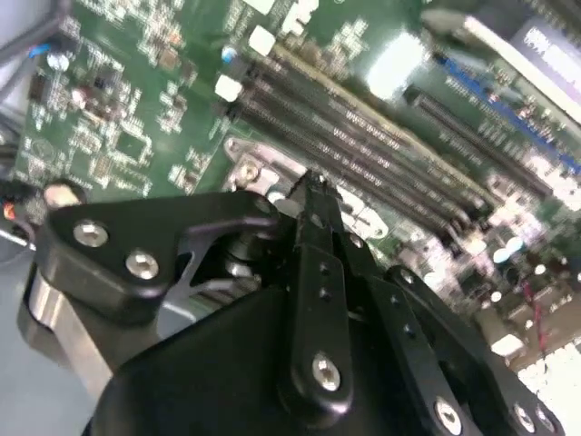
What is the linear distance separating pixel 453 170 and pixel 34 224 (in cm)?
23.9

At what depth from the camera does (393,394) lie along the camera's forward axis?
71 mm

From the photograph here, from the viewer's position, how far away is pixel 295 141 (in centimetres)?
17.8

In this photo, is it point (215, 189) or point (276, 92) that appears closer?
point (276, 92)

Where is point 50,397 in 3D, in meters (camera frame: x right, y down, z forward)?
(-0.111, 0.085, 0.166)

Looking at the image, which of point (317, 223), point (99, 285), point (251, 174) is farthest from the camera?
point (251, 174)

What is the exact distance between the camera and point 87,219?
0.072 meters

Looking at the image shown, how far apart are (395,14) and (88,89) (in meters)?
0.139

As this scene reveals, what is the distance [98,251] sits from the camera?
67 millimetres

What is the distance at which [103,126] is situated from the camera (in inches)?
7.11

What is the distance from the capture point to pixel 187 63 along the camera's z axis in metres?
0.162

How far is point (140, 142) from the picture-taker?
0.184 metres

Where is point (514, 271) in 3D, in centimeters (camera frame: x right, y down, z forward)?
(13.0, 3.2, 20.7)

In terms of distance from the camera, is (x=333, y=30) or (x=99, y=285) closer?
(x=99, y=285)

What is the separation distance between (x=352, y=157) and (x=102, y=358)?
0.481 ft

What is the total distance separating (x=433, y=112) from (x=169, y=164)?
0.436 ft

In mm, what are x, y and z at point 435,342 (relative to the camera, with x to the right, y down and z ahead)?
(41, 35, 100)

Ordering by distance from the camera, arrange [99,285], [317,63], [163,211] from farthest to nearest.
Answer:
[317,63]
[163,211]
[99,285]

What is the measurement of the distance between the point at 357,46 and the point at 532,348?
0.201 meters

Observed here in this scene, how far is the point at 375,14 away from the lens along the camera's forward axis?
0.149 metres

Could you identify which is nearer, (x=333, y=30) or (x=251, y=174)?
(x=333, y=30)

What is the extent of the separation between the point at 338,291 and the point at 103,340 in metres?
0.050

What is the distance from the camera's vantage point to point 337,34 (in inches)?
6.05
